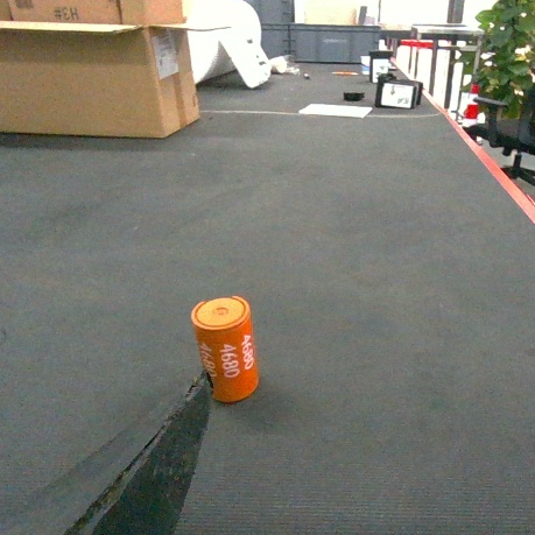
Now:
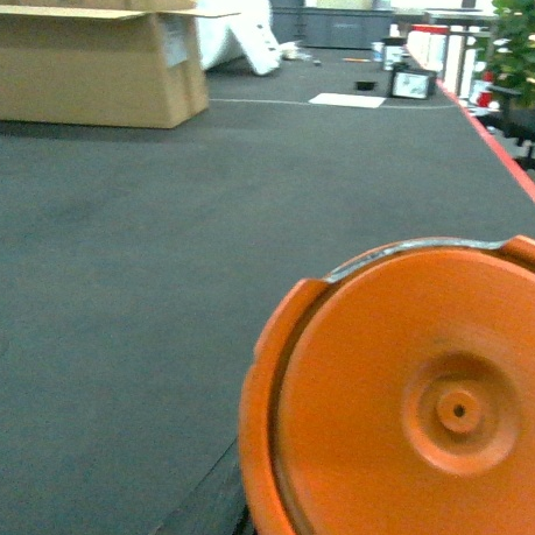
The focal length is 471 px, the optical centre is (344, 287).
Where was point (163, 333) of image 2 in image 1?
[158, 322]
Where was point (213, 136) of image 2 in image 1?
[205, 145]
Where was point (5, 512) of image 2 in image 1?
[7, 481]
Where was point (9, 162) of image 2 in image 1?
[5, 171]
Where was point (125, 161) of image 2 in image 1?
[119, 168]
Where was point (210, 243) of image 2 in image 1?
[202, 240]
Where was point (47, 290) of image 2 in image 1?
[44, 285]
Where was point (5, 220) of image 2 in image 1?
[2, 223]
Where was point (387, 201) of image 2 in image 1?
[374, 201]
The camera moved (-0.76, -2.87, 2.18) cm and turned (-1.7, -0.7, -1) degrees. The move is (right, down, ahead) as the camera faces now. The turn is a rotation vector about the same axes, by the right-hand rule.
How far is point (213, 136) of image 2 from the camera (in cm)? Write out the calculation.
Same point in image 1: (205, 145)
Lens distortion: small
Corrected for the turn = (205, 145) rotated by (1.7, 0.7, 1) degrees = (213, 128)
Disparity in y = 128 − 136 = -8 px, too small to triangulate
Depth by eye ≈ 110.6 cm
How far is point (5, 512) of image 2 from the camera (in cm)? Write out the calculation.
Same point in image 1: (7, 481)
Lens distortion: small
Corrected for the turn = (7, 481) rotated by (1.7, 0.7, 1) degrees = (16, 458)
Disparity in y = 458 − 512 = -54 px
Pixels from centre = 458 − 287 = 171 px
Depth = (focal length × move down − pixels from centre × move ahead) / disparity = (471 × (-2.87) − 171 × 2.18) / (-54) = (-1351.77 − 372.78) / (-54) = -1724.55 / (-54) = 31.9 cm
